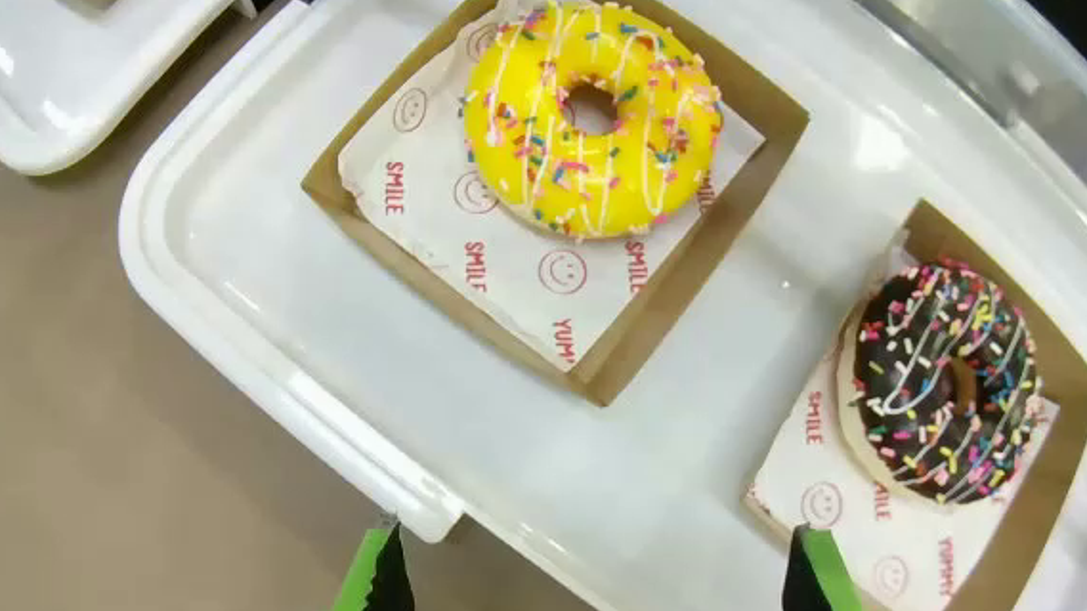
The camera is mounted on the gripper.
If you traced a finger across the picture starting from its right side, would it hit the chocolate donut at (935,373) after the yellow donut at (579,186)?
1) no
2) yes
1
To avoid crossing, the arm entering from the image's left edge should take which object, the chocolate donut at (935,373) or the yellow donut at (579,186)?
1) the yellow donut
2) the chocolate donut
1
